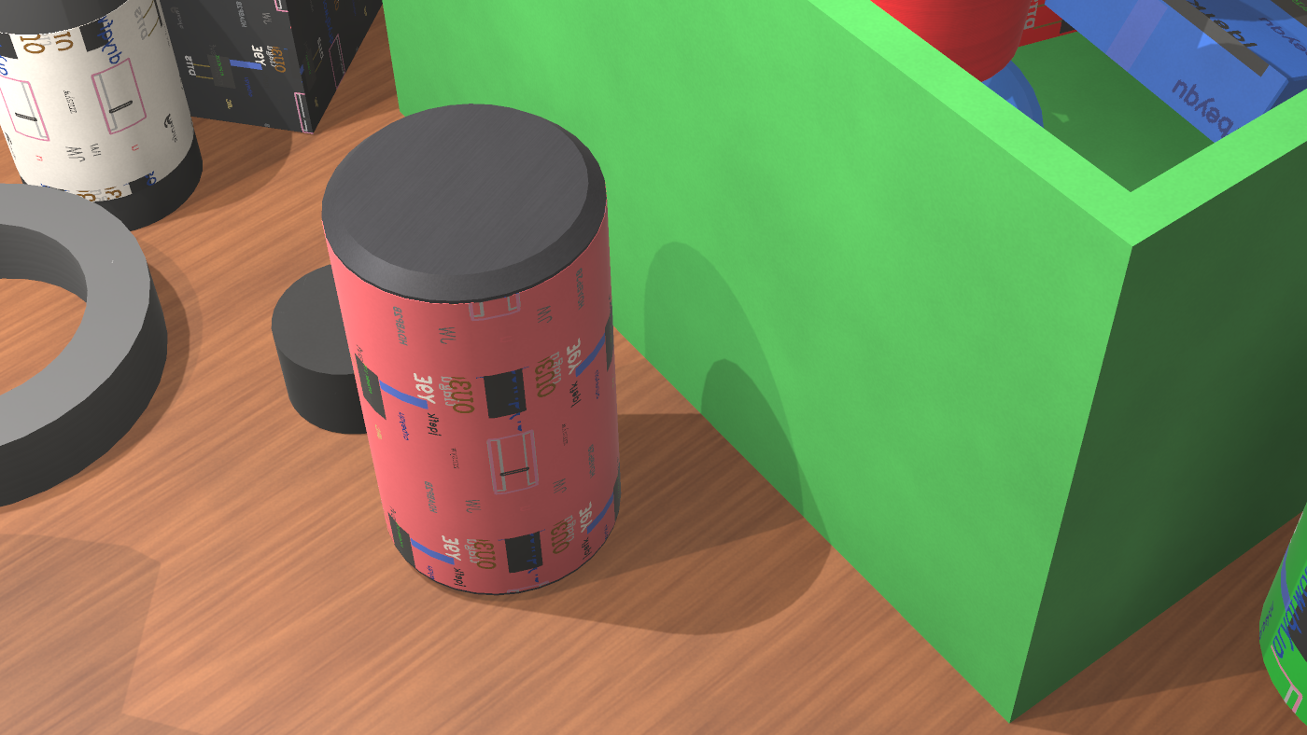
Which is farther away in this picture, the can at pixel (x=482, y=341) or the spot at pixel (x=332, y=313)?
From the camera's viewpoint, the farther of the can at pixel (x=482, y=341) and the spot at pixel (x=332, y=313) is the spot at pixel (x=332, y=313).
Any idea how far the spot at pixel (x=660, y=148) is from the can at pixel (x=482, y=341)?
The 3D distance between the spot at pixel (x=660, y=148) and the can at pixel (x=482, y=341) comes to 0.091 m.
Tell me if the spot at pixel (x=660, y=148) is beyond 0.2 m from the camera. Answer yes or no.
Yes.
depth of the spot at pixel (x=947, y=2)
From the lens, the spot at pixel (x=947, y=2) is about 0.433 m away.
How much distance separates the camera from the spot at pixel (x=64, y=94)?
The spot at pixel (x=64, y=94) has a depth from the camera of 0.536 m.
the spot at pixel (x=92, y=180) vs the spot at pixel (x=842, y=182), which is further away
Of the spot at pixel (x=92, y=180) and the spot at pixel (x=842, y=182), the one sitting further away is the spot at pixel (x=92, y=180).
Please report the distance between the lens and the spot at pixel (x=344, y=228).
The camera sees the spot at pixel (x=344, y=228) at a depth of 0.405 m.
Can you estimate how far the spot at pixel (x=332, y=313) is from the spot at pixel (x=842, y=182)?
Taking depth into account, the spot at pixel (x=842, y=182) and the spot at pixel (x=332, y=313) are 0.180 m apart.
